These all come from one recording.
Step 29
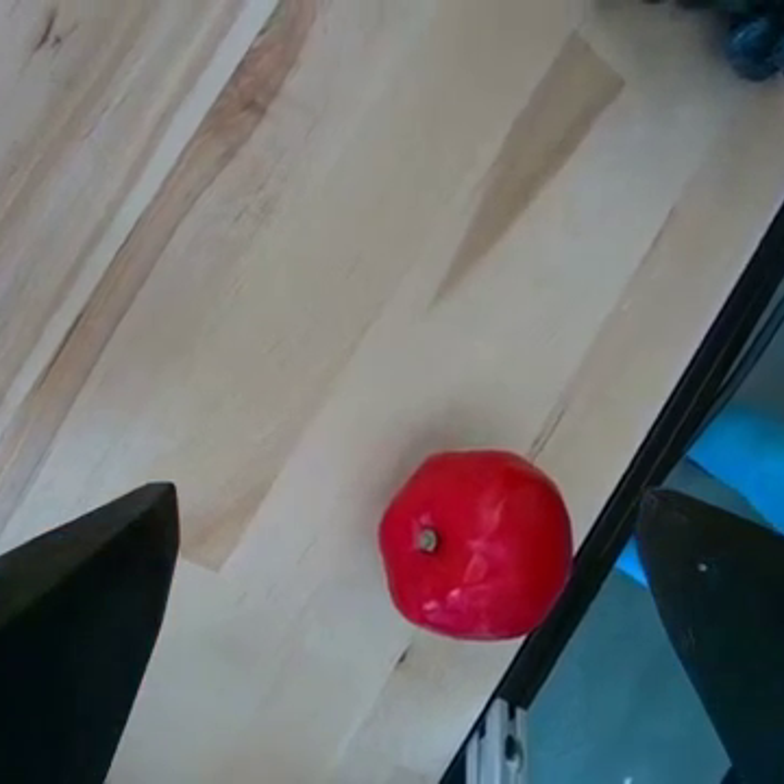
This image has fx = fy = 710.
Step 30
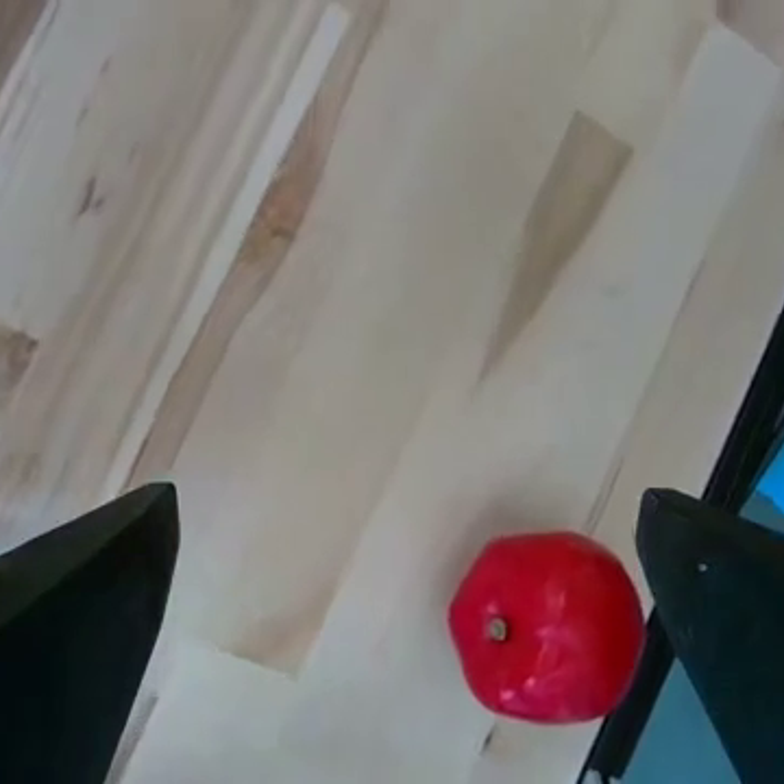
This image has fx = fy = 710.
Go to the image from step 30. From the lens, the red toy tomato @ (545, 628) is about 23 cm away.
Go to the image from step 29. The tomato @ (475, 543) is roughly 6 cm across.
